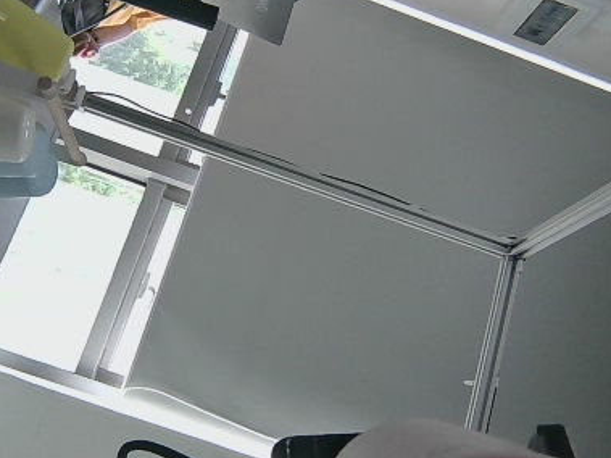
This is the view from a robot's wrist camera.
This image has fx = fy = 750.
Measured from the camera, the surface at [384, 126] is 2.86 m away.
The camera sees the surface at [158, 310] at a depth of 2.53 m.
Relative to the camera, the surface at [221, 220] sits at a depth of 2.63 m.
The surface at [271, 381] appears at a camera distance of 2.52 m.
The camera is separated from the surface at [461, 33] by 2.99 m.
The surface at [284, 86] has a depth from the camera of 2.83 m.
Seen from the camera, the surface at [311, 379] lies at a depth of 2.54 m.
